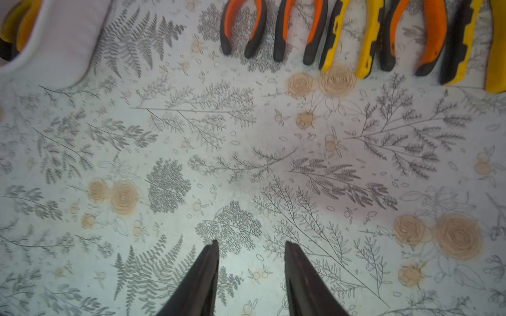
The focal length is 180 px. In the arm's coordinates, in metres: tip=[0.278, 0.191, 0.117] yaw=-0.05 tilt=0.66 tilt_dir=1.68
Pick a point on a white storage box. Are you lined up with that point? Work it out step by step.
White storage box: at (53, 59)
Where the gripper would land if lowered straight down: (261, 222)
Gap right in the picture ≈ -0.243 m
Gap up in the picture ≈ 0.172 m
Picture right, in the arm's axes = (cos(yaw), sin(yaw)) = (cos(-0.05), sin(-0.05)) = (0.999, -0.050)
Picture up, in the arm's axes = (-sin(yaw), cos(yaw)) = (0.050, 0.999)
Move = gap right * picture right + gap up * picture up = -0.243 * (0.999, -0.050) + 0.172 * (0.050, 0.999) = (-0.234, 0.184) m
Goal = tip + move = (0.278, 0.191) + (-0.234, 0.184) = (0.044, 0.375) m
Distance to move = sqrt((-0.234)^2 + 0.184^2) = 0.298 m
Lined up (within 0.02 m)? 0.298 >= 0.02, so no
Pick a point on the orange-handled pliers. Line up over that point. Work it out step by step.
Orange-handled pliers: at (434, 20)
Where the gripper would land if lowered straight down: (261, 222)
Gap right in the picture ≈ 0.176 m
Gap up in the picture ≈ 0.189 m
Picture right, in the arm's axes = (cos(yaw), sin(yaw)) = (cos(-0.05), sin(-0.05)) = (0.999, -0.050)
Picture up, in the arm's axes = (-sin(yaw), cos(yaw)) = (0.050, 0.999)
Move = gap right * picture right + gap up * picture up = 0.176 * (0.999, -0.050) + 0.189 * (0.050, 0.999) = (0.185, 0.180) m
Goal = tip + move = (0.278, 0.191) + (0.185, 0.180) = (0.463, 0.371) m
Distance to move = sqrt(0.185^2 + 0.180^2) = 0.258 m
Lined up already (within 0.02 m)? 0.258 >= 0.02, so no
